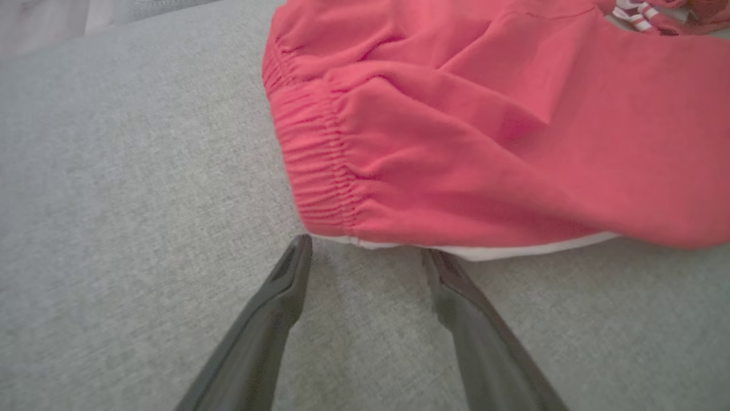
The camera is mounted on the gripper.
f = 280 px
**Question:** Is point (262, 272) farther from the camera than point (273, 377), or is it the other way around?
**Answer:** Point (262, 272).

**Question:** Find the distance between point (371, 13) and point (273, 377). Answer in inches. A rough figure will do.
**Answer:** 6 inches.

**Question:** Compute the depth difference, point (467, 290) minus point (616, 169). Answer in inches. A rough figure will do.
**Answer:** -2 inches.

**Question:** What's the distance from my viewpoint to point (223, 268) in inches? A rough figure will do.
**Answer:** 4 inches.

